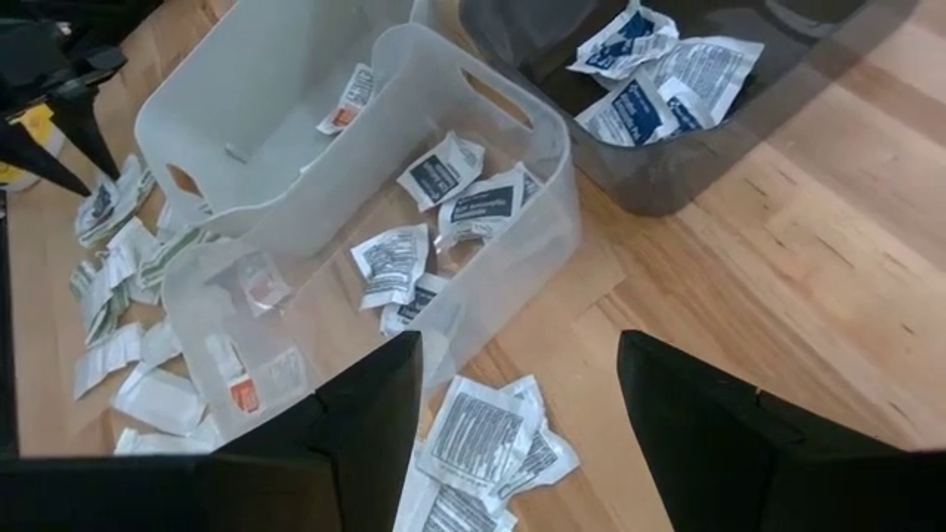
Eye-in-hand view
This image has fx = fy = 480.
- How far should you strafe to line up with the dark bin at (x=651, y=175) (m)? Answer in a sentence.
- To be in line with the dark bin at (x=651, y=175), the fingertips should slide 0.06 metres to the right.
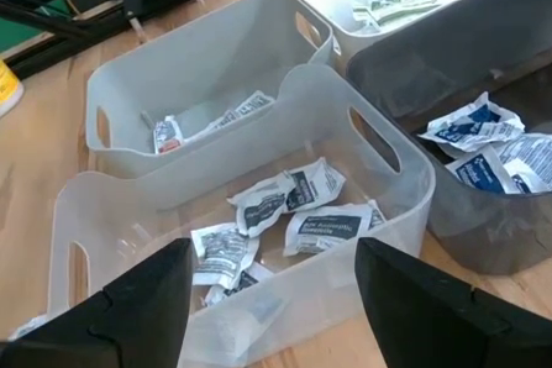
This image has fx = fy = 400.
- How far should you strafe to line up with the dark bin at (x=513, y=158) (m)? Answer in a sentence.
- To be in line with the dark bin at (x=513, y=158), the fingertips should slide 0.14 metres to the right.
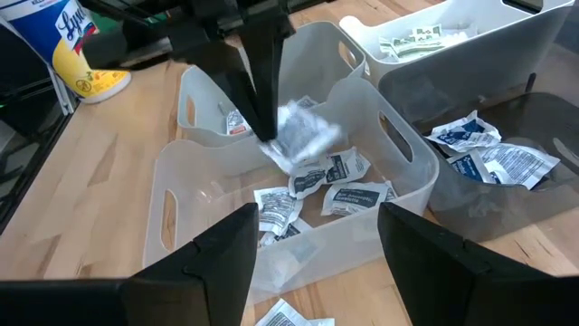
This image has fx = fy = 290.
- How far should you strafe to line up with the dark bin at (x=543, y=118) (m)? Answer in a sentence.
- To be in line with the dark bin at (x=543, y=118), the fingertips should slide 0.21 metres to the right.
